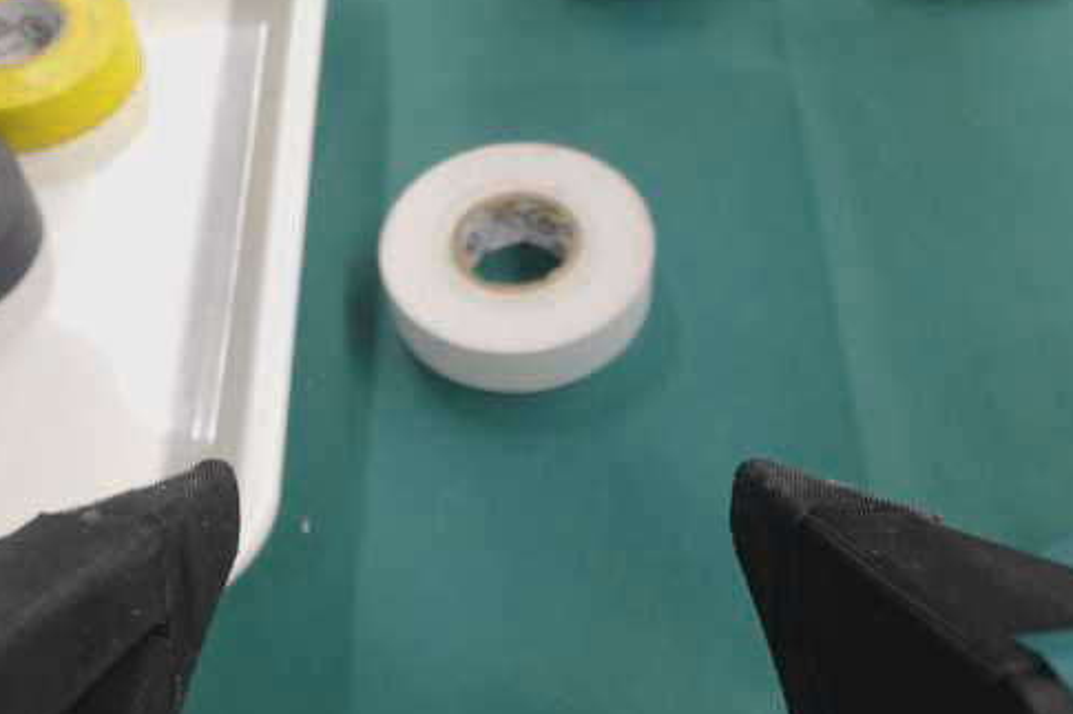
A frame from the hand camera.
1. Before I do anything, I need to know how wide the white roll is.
Roughly 7.4 centimeters.
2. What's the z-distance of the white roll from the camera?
Roughly 37.1 centimeters.
